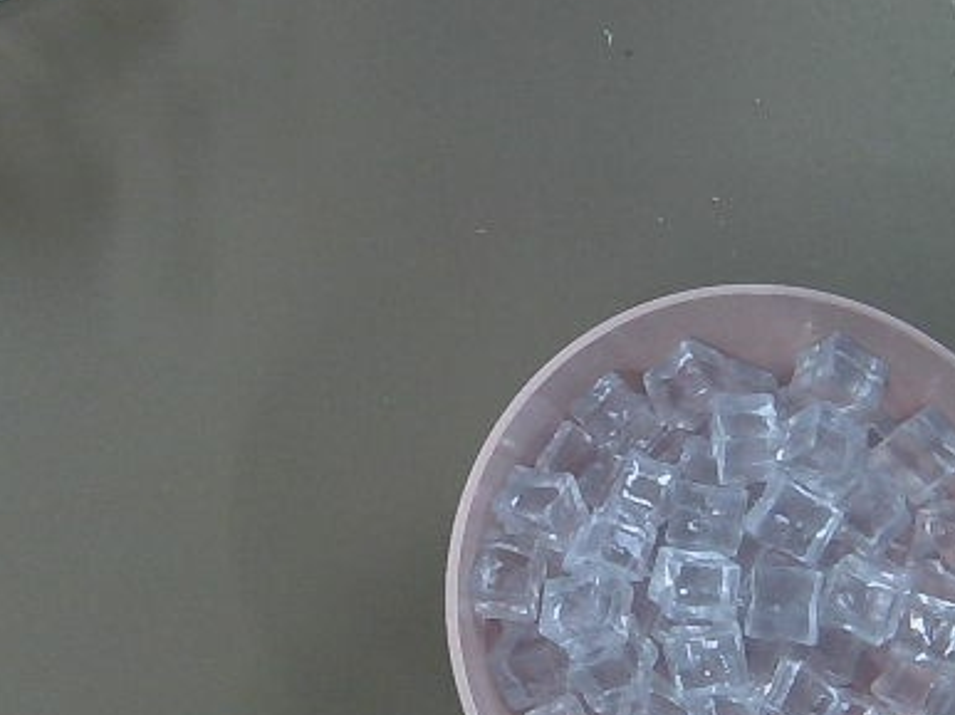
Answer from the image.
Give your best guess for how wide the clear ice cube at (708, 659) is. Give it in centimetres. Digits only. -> 2.6
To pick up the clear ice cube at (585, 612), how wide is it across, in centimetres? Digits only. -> 2.9
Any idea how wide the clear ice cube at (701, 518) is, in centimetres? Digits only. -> 2.5
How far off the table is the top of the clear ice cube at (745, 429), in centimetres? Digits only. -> 7.2
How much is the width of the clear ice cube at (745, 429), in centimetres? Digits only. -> 2.4
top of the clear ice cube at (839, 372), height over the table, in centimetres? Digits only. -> 8.3
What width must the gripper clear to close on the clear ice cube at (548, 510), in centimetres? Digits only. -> 2.9
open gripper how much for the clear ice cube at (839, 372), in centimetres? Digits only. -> 2.8
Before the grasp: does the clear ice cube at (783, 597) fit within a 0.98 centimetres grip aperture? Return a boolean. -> false
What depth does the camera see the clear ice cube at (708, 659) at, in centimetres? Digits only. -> 38.0
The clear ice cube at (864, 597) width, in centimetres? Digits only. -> 2.7
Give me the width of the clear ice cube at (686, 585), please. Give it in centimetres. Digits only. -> 2.8
